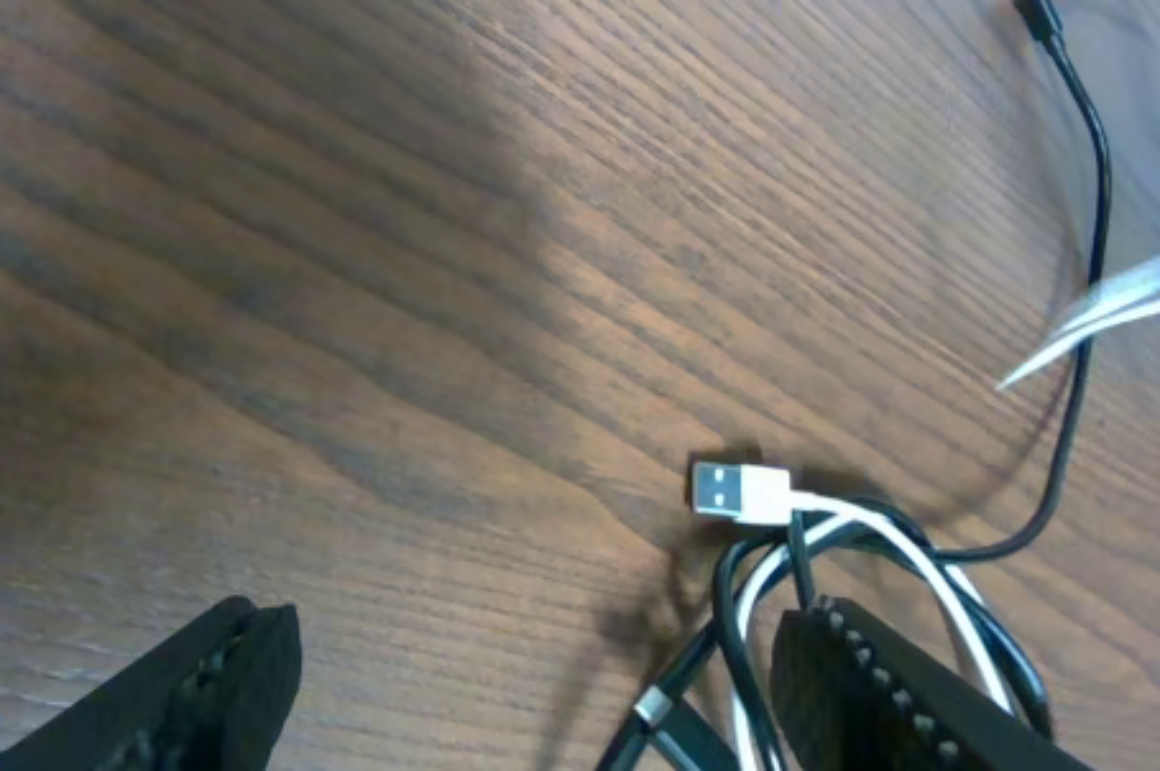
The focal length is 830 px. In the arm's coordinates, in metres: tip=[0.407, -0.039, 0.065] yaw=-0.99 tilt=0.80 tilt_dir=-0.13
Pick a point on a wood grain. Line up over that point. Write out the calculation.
Wood grain: at (300, 220)
Going straight down, the gripper lands at: (316, 567)
Offset right in the picture ≈ -0.007 m
Offset up in the picture ≈ 0.066 m
Picture right, in the arm's axes = (cos(yaw), sin(yaw)) = (cos(-0.99), sin(-0.99)) = (0.549, -0.836)
Picture up, in the arm's axes = (-sin(yaw), cos(yaw)) = (0.836, 0.549)
Move = offset right × picture right + offset up × picture up = -0.007 × (0.549, -0.836) + 0.066 × (0.836, 0.549) = (0.051, 0.042) m
Goal = tip + move = (0.407, -0.039) + (0.051, 0.042) = (0.458, 0.003) m
Length of the move = √(0.051² + 0.042²) = 0.066 m
Lined up before moving (within 0.02 m)? 0.066 ≥ 0.02, so no
